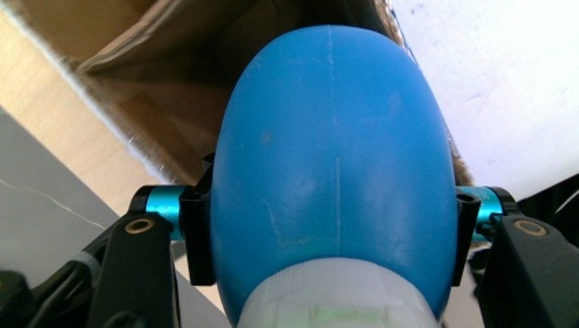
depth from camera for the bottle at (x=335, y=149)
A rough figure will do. Approx. 67 mm
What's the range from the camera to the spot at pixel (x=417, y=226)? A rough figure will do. Approx. 66 mm
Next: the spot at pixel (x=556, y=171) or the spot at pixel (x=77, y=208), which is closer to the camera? The spot at pixel (x=556, y=171)
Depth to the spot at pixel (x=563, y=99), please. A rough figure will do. Approx. 259 mm
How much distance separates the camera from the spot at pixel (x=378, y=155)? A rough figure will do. Approx. 67 mm
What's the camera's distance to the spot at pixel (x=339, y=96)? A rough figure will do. Approx. 71 mm
